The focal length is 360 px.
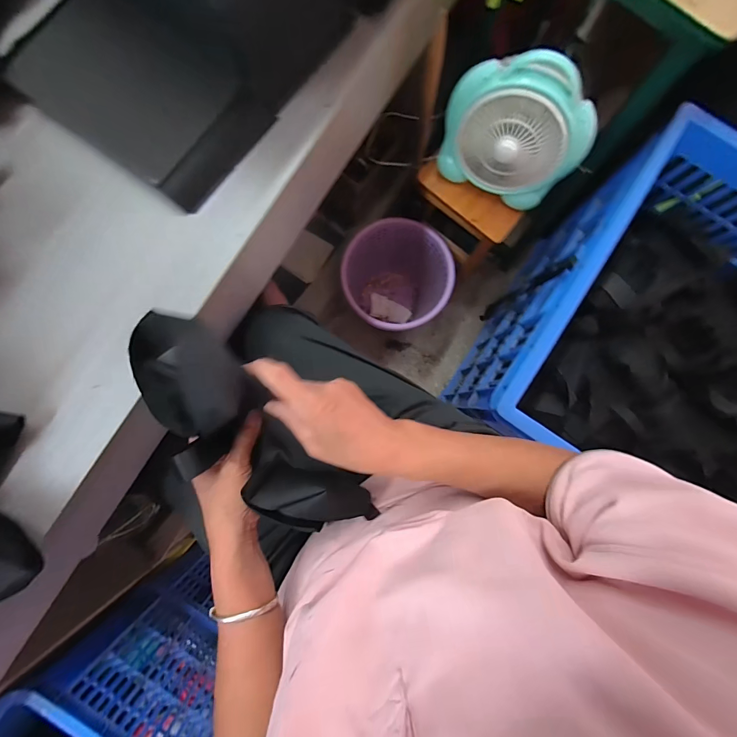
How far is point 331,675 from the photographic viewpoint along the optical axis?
24.4 centimetres

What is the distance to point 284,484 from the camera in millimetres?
346

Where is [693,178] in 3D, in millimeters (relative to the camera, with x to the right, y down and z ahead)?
(603, -353, 673)

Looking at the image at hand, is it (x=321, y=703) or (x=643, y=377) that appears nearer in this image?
(x=321, y=703)

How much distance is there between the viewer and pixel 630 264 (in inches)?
26.87

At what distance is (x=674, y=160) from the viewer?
0.667 meters

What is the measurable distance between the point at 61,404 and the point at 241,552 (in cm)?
25.5

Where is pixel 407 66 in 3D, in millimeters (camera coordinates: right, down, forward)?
(60, -464, 557)

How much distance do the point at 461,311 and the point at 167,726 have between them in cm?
116.5

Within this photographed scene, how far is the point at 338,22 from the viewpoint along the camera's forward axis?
426mm

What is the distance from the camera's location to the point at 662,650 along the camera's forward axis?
15.5 centimetres

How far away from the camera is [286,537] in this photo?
0.458 m

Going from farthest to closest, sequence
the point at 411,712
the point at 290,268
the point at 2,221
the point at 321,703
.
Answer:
the point at 290,268, the point at 2,221, the point at 321,703, the point at 411,712

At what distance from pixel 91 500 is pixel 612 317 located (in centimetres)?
90.6

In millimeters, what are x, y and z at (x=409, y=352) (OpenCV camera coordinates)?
(132, -50, 1149)

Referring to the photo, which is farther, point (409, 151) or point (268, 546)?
point (409, 151)

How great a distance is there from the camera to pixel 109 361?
1.299 feet

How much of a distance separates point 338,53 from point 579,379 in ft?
2.194

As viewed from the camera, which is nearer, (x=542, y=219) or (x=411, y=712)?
(x=411, y=712)

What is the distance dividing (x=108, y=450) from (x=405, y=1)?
651 mm

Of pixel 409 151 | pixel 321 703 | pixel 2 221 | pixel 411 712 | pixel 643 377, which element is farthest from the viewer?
pixel 409 151

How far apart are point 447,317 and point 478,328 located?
0.109 m

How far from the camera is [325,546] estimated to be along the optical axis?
0.387m
